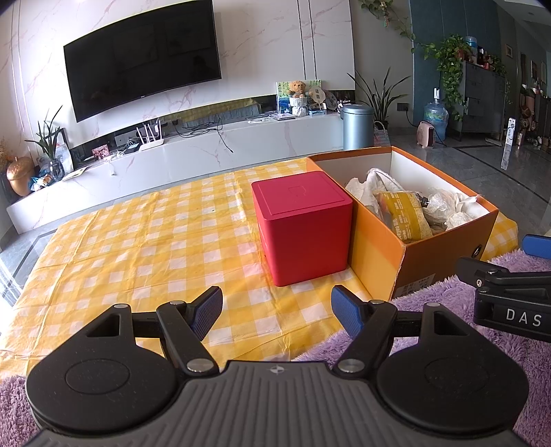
[request] Is distance camera to the surface at column 474, row 116 smaller than 1m?
[reply] no
[request] Is distance camera to the surface at column 279, row 67 smaller than 4.3m?
[reply] yes
[request] Is distance camera to the surface at column 471, row 72 smaller than 0.9m?
[reply] no
[request] Is distance camera to the surface at column 392, row 53 smaller than 0.7m?
[reply] no
